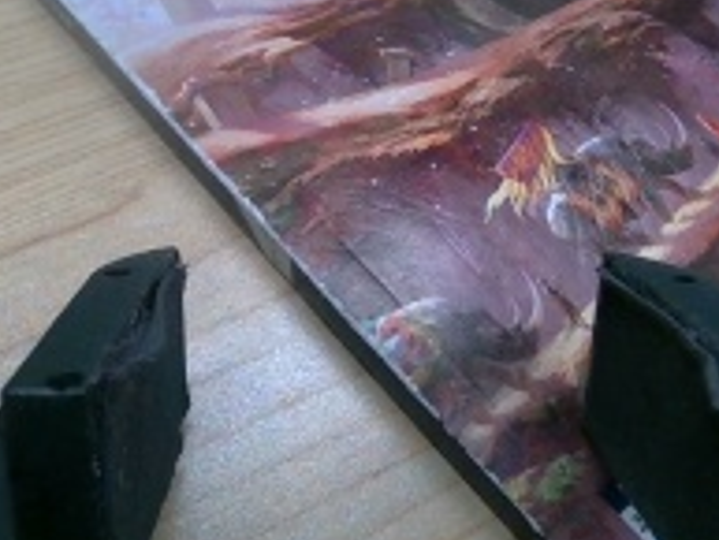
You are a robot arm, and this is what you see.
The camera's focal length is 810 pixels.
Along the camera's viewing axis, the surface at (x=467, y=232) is 12.9 cm out.
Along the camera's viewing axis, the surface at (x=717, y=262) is 13.0 cm out.
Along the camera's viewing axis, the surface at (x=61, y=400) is 6.4 cm out.
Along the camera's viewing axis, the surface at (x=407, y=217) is 12.9 cm out.
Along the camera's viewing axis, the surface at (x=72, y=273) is 11.5 cm out.
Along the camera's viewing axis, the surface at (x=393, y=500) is 10.4 cm out.
